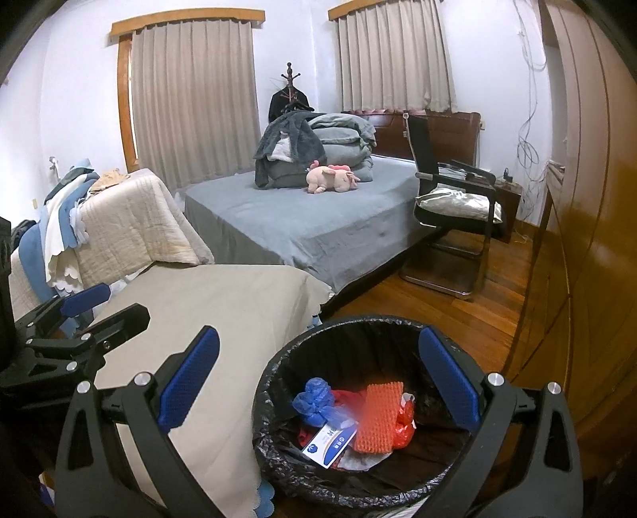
Query: which one is more distant pixel (243, 397) or pixel (179, 414)
Result: pixel (243, 397)
Query: So how far away from us is pixel (259, 62) in this picture, in metres? Leave out the unit.
Result: 2.20
Query: Pixel (384, 254) is how far from pixel (259, 62), in metres? Leave out the unit.
Result: 2.81
Query: From this vantage point, how far off is pixel (280, 63), in metres? Leave out the unit.
Result: 2.36
Query: Need depth of pixel (482, 155) from the camera. Report lengths in metres. Leave out the unit.
Result: 1.77
Query: How much distance separates the camera from pixel (384, 254), in metres? Leave out the unit.
Result: 1.24
Query: Find the distance between pixel (369, 309) and the camera. Report lengths in metres. Leave out the unit.
Result: 1.19
Query: How far is pixel (482, 155) from pixel (280, 63), in metres? Leave out the unit.
Result: 2.64
